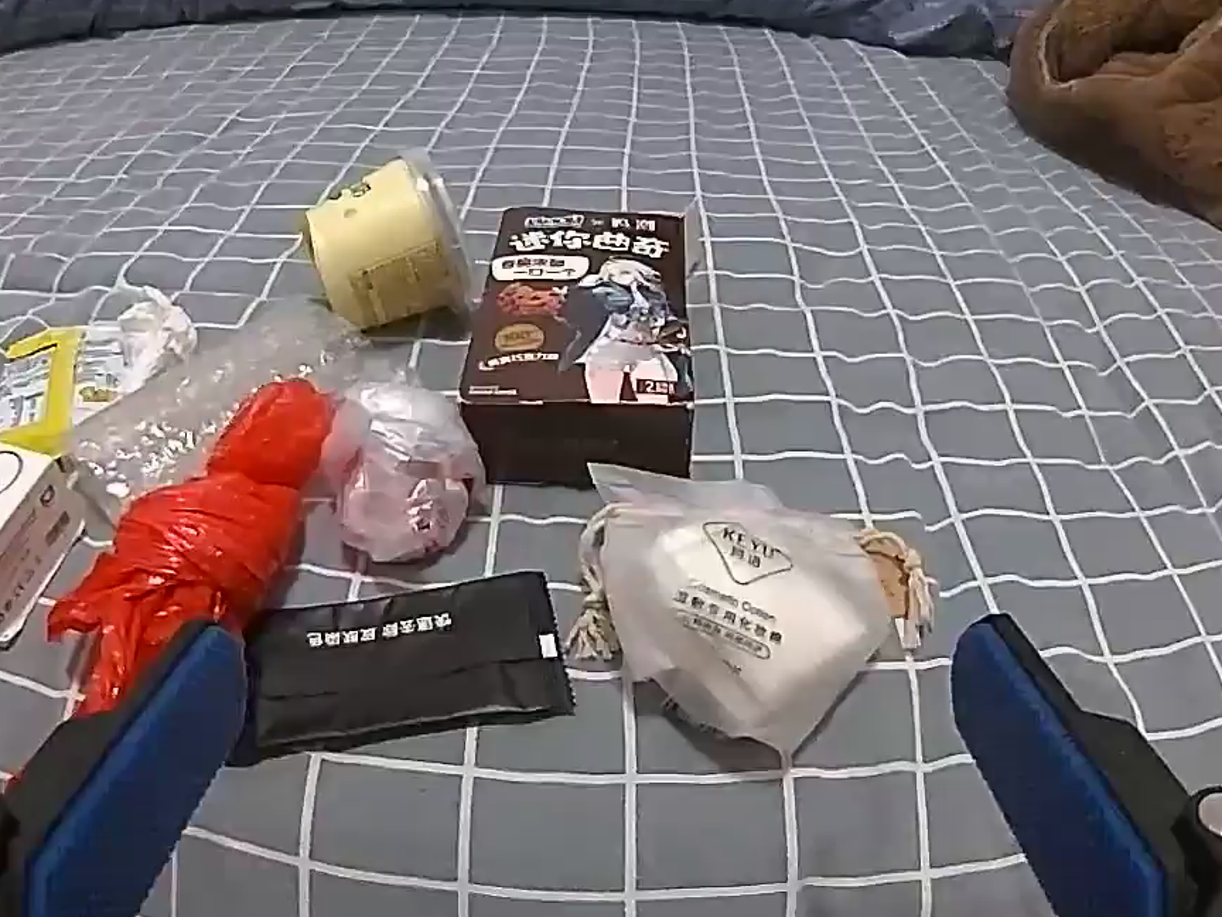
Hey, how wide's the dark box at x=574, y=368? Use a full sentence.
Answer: The real width of the dark box at x=574, y=368 is roughly 8.9 cm.
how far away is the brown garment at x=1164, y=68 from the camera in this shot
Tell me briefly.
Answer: The brown garment at x=1164, y=68 sits 59.6 cm from the camera.
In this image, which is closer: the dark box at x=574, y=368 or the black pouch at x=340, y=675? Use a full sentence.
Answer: Of the dark box at x=574, y=368 and the black pouch at x=340, y=675, the camera is closer to the black pouch.
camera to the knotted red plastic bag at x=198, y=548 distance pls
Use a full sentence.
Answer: Measured from the camera, the knotted red plastic bag at x=198, y=548 is 25.5 cm away.
